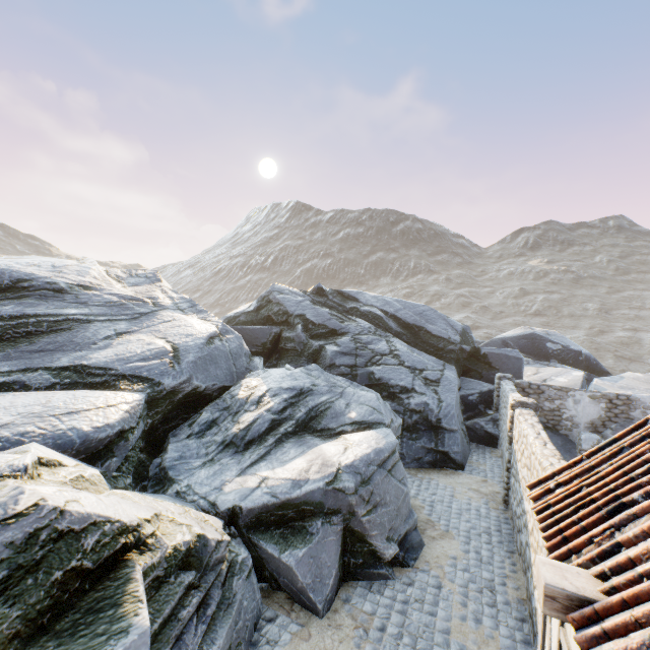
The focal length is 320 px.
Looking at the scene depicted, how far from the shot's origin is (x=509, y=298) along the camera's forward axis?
6475 centimetres

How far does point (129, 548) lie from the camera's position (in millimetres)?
3707

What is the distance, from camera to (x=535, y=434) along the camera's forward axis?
24.3 ft

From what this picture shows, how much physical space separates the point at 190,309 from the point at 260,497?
8819 millimetres

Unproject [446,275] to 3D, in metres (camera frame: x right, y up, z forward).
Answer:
(29.52, 11.98, 79.06)

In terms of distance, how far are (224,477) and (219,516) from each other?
3.29ft

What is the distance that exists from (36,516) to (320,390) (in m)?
8.22

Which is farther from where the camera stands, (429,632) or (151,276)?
(151,276)

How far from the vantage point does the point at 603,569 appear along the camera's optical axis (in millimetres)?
2764

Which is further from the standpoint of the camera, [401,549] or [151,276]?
[151,276]

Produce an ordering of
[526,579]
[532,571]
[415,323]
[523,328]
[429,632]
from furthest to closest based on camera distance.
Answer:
[523,328] → [415,323] → [526,579] → [532,571] → [429,632]

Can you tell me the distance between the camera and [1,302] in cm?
955

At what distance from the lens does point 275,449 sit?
8.12 m

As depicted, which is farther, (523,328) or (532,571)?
(523,328)

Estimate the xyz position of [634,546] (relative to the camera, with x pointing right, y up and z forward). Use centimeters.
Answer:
(267, -192, 281)

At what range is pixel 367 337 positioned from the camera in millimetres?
16156

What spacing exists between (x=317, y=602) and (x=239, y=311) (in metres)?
16.3

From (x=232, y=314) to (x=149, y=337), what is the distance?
32.6 ft

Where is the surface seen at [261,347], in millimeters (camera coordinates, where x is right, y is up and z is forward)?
(-3229, -1162, 16531)

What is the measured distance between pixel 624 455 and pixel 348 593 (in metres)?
5.34

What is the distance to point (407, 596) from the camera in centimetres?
628

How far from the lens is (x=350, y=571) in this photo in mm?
6602

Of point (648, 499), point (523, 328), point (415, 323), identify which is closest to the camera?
point (648, 499)
